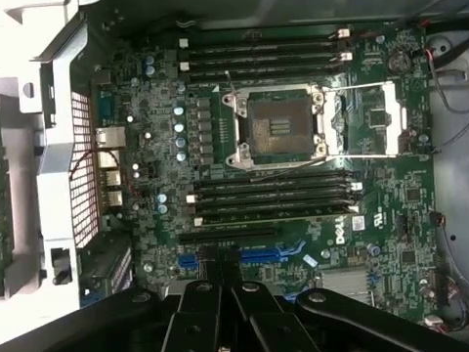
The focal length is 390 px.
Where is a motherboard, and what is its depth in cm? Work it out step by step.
Pixel: (274, 143)
Edges: (104, 184), (431, 170)
Size in the image = √((431 - 104)² + (184 - 170)²) = 327 px
True size ≈ 30.0 cm
Depth = focal length × true size / size in the image = 390 × 30.0 / 327 = 35.8 cm
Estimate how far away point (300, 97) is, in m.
0.35
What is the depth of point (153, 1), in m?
0.27
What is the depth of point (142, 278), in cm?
35.4
